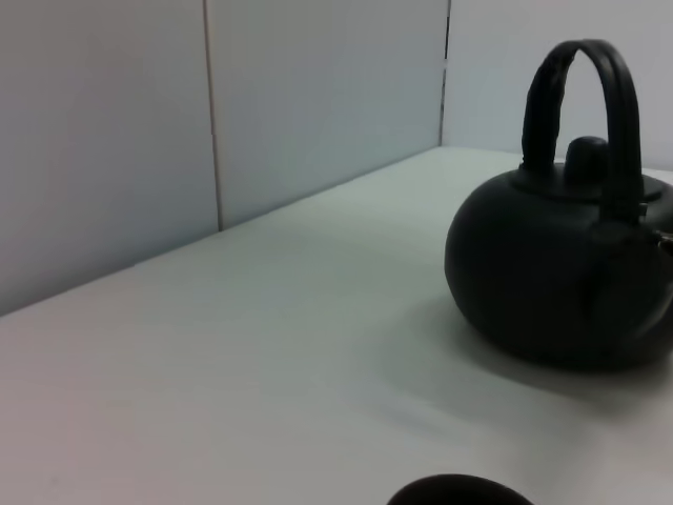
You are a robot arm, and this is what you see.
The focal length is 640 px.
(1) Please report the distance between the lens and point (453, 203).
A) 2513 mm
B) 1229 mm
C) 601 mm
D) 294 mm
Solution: C
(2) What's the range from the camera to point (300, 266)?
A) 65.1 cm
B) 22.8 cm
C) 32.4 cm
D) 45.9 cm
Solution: D
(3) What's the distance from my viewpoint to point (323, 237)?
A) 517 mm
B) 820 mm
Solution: A
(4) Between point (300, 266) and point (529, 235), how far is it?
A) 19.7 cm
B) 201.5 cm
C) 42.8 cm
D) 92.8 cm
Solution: A
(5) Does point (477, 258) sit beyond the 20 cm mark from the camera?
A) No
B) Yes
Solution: B
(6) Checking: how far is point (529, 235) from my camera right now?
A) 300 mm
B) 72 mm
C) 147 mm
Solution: A
